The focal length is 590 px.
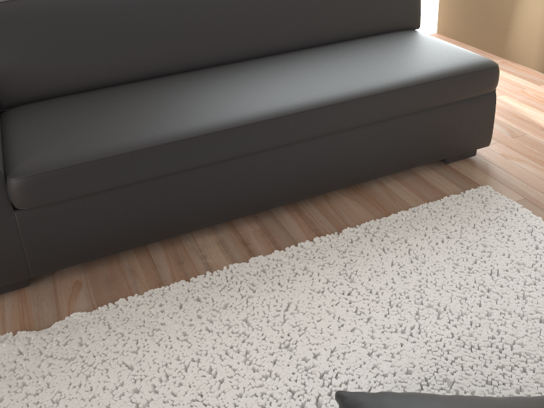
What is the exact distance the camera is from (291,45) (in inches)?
104

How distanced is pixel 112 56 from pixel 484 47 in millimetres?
2627

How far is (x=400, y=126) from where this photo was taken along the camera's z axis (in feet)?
7.93

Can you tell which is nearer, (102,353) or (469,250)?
(102,353)

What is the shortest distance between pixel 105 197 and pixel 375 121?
1062 millimetres

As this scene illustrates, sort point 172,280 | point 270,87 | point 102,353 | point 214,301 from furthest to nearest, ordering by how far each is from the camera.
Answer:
point 270,87, point 172,280, point 214,301, point 102,353

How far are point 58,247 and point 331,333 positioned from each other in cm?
95

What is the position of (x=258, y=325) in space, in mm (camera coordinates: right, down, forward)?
(-42, 362, 1872)

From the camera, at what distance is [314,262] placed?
211cm

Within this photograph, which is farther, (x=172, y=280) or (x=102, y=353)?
(x=172, y=280)

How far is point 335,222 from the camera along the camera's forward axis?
7.72 ft

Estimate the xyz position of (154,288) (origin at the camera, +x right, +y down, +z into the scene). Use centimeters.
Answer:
(-40, 28, 208)

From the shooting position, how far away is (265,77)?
2392 millimetres

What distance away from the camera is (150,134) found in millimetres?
2008

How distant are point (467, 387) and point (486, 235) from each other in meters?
0.69

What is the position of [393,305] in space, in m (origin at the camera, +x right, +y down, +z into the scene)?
(0.37, 0.31, 1.92)

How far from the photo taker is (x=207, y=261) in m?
2.19

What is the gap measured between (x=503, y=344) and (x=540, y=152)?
128 centimetres

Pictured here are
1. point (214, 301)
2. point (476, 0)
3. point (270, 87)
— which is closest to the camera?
point (214, 301)

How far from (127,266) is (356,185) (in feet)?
3.33

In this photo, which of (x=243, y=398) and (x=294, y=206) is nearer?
(x=243, y=398)

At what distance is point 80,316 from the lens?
6.38 ft

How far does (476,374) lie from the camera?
5.55ft
